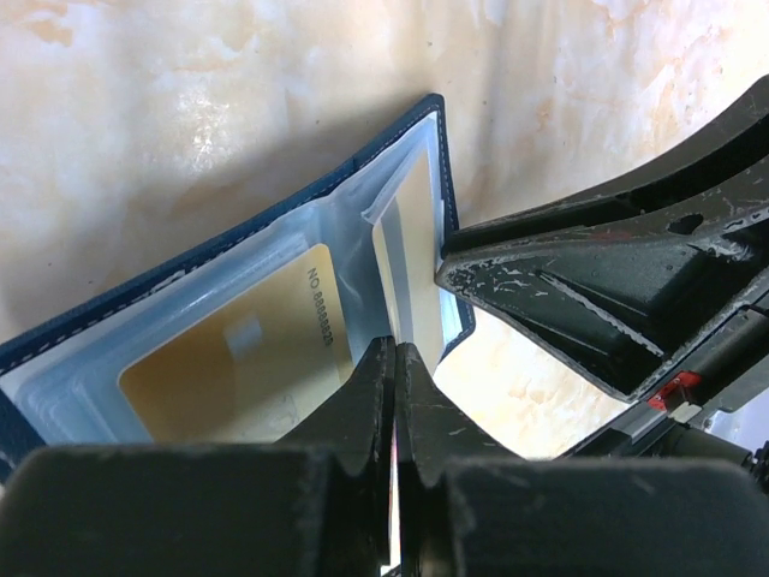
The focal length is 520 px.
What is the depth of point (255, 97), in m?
0.14
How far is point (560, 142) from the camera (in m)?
0.24
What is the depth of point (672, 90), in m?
0.30
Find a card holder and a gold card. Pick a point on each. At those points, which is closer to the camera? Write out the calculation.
Card holder: pixel (35, 396), depth ≈ 11.4 cm
Gold card: pixel (233, 381), depth ≈ 14.0 cm
Depths: 11.4 < 14.0
Closer: card holder
